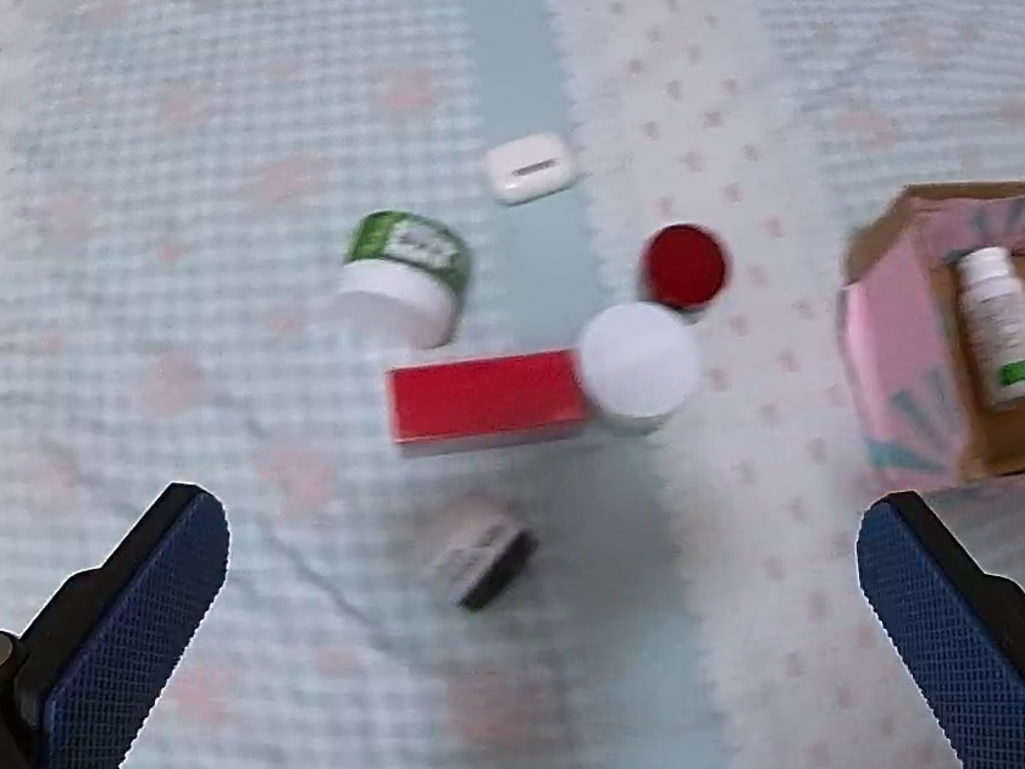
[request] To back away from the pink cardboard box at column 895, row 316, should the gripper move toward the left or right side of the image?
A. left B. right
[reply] A
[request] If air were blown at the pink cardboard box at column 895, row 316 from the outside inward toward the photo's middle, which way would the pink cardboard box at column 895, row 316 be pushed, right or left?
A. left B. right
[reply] A
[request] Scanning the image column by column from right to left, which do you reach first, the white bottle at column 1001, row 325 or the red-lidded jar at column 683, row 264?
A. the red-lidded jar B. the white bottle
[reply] B
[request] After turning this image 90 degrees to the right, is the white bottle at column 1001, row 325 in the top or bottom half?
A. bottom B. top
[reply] A
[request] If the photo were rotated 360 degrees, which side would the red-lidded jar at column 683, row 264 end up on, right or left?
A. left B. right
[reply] B
